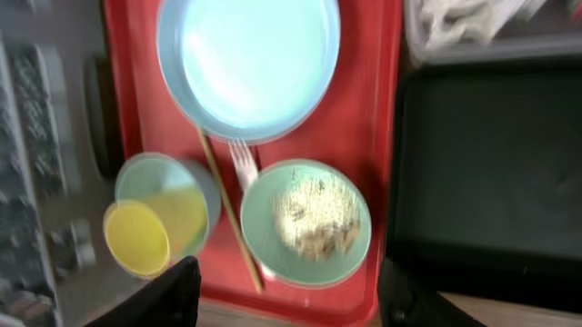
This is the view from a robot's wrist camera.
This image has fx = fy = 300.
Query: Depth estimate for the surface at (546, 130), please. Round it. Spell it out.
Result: Nine inches
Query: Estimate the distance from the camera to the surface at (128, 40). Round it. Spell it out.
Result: Thirteen inches
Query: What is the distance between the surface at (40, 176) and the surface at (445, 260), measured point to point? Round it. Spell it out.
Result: Sixteen inches
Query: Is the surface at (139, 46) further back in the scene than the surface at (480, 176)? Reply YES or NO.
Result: YES
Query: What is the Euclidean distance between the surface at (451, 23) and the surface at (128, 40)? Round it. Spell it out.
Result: Thirteen inches
